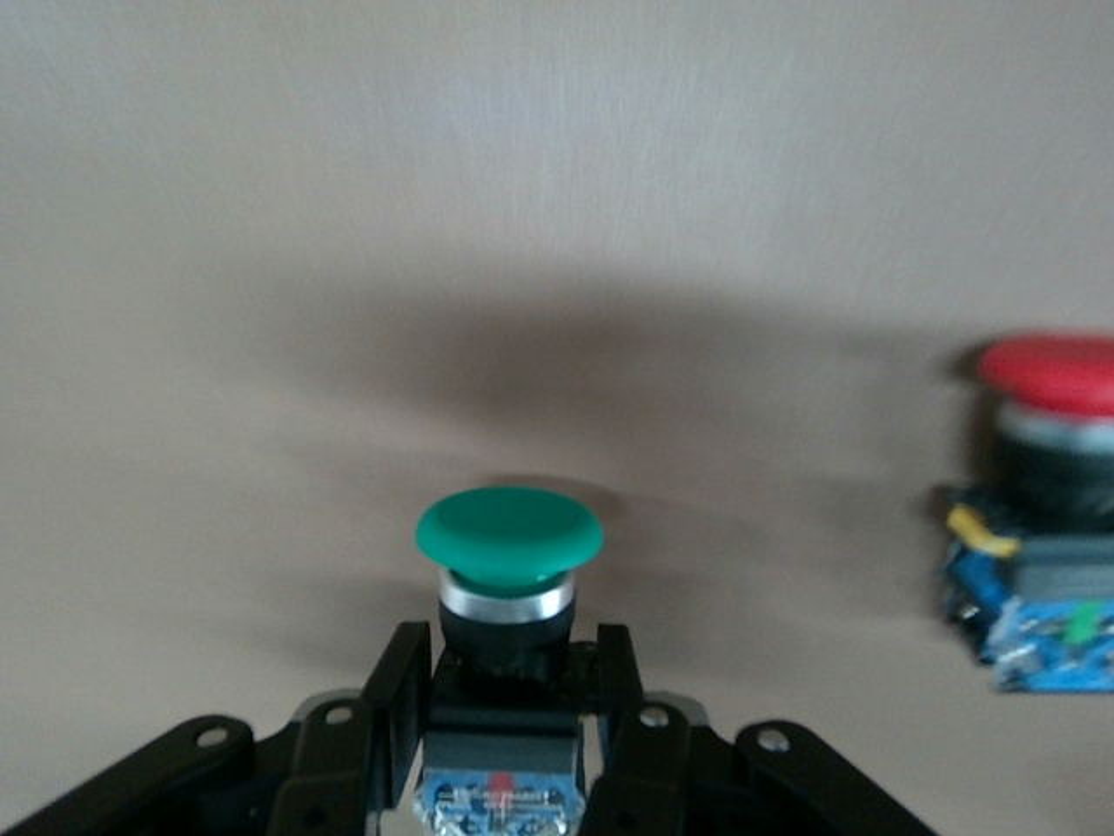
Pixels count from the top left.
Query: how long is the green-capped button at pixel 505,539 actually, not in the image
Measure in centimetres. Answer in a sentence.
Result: Along its longest axis, the green-capped button at pixel 505,539 measures 4.0 centimetres.
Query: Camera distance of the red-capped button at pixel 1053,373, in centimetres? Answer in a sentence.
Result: The distance from the camera to the red-capped button at pixel 1053,373 is 13.9 centimetres.
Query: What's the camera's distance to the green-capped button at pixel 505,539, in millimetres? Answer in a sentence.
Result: The camera is separated from the green-capped button at pixel 505,539 by 143 millimetres.
